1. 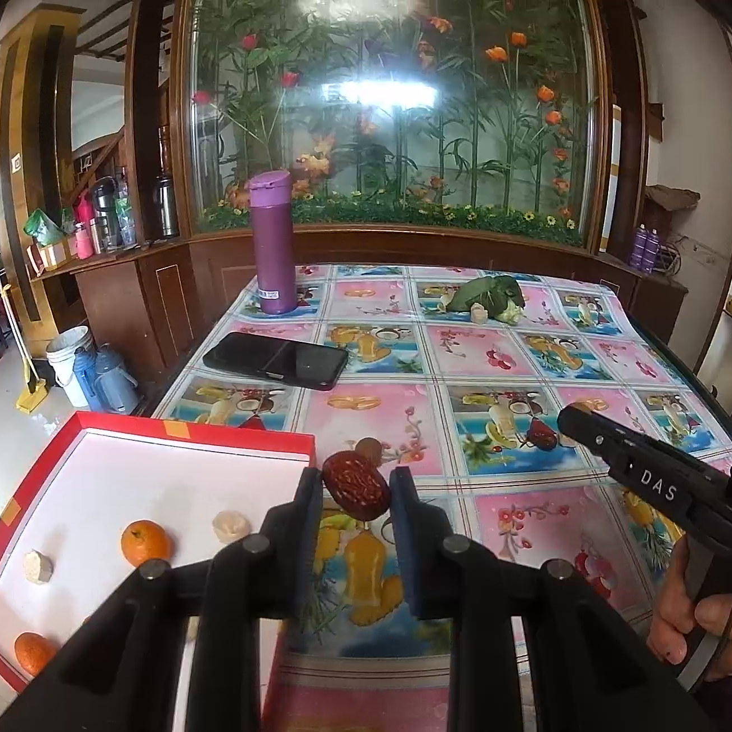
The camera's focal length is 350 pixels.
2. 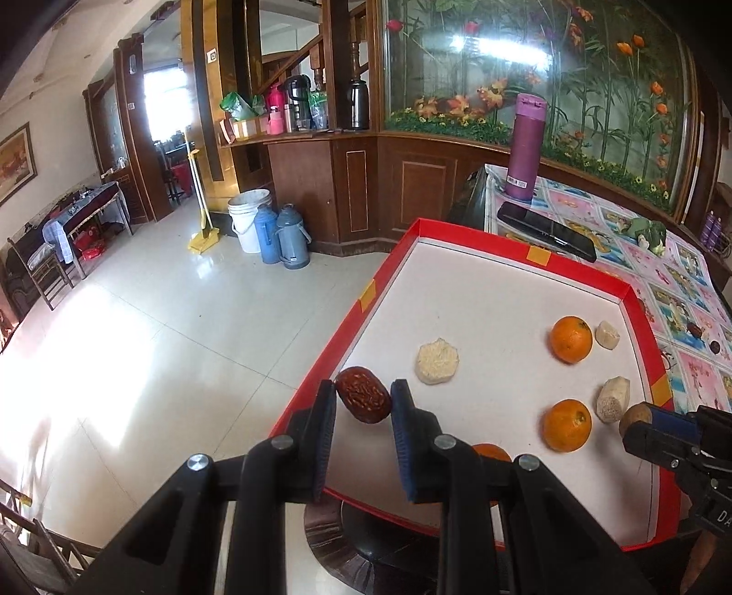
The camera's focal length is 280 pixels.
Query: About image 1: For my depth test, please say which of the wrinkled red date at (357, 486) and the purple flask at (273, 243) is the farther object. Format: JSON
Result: {"value": "purple flask"}
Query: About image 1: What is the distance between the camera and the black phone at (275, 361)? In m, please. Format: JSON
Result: {"value_m": 0.395}
